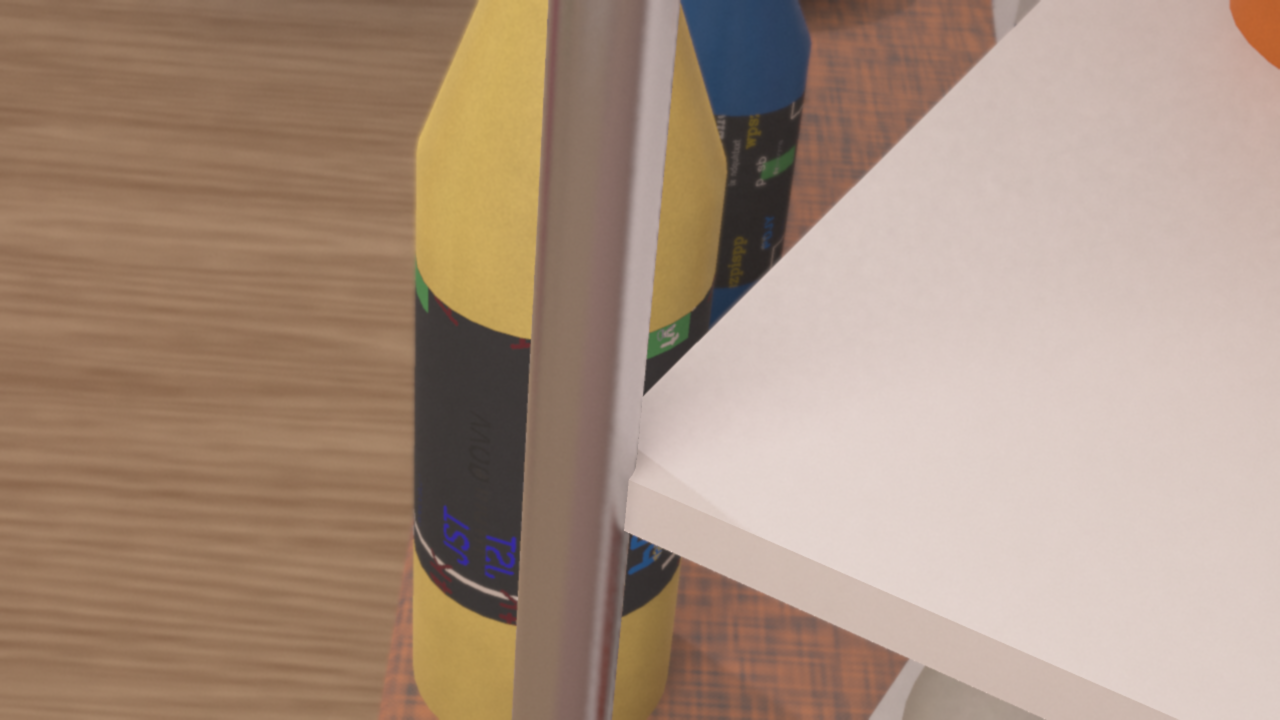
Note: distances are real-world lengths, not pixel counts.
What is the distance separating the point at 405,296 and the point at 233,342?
16.2 cm

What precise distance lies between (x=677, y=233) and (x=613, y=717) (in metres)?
0.13

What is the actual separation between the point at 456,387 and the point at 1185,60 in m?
0.15

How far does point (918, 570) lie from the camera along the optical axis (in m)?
0.22

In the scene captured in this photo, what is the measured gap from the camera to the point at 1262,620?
0.22 m

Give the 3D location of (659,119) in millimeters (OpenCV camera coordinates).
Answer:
(2, -25, 200)

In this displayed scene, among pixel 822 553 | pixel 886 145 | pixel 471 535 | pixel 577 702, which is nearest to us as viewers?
pixel 822 553

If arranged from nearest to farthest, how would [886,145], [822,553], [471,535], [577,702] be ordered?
[822,553]
[577,702]
[471,535]
[886,145]

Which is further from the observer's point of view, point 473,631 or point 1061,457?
point 473,631

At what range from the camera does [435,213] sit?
1.189 feet

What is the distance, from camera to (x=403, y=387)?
5.325 feet

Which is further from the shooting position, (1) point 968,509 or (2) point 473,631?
(2) point 473,631

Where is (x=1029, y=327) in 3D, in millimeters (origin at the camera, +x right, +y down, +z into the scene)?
(53, -4, 262)

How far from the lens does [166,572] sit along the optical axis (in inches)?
56.10

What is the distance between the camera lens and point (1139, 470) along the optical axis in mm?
239

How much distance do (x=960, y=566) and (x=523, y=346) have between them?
0.515ft

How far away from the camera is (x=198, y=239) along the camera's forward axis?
1.78 metres

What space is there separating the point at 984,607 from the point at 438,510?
20.3cm

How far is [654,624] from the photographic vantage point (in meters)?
0.42

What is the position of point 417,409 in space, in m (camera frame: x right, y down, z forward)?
(-0.046, 0.010, 0.400)

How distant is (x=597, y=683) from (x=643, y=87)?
8.7 cm

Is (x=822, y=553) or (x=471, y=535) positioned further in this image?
(x=471, y=535)

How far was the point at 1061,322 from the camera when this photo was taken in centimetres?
26.3
